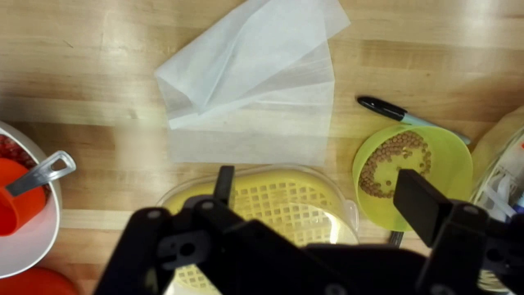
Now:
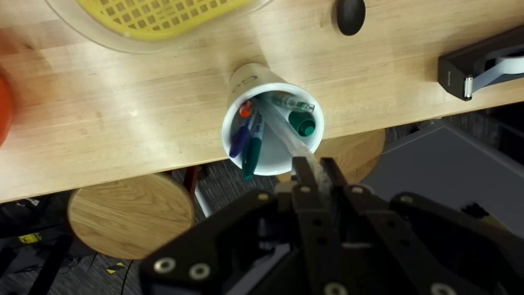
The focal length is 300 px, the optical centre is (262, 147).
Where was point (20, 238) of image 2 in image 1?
out of view
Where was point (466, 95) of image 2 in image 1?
out of view
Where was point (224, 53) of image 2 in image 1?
out of view
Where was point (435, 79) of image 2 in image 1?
out of view
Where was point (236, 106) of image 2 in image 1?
out of view
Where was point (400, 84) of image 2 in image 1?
out of view
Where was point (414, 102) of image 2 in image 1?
out of view
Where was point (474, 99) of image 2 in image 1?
out of view
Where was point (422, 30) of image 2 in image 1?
out of view
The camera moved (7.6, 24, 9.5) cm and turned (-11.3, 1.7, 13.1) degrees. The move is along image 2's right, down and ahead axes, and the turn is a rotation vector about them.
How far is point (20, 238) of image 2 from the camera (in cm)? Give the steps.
In image 1: out of view, so can't triangulate
Estimated depth ≈ 138.5 cm
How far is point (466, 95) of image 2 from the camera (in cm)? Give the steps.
In image 1: out of view, so can't triangulate
Estimated depth ≈ 36.2 cm
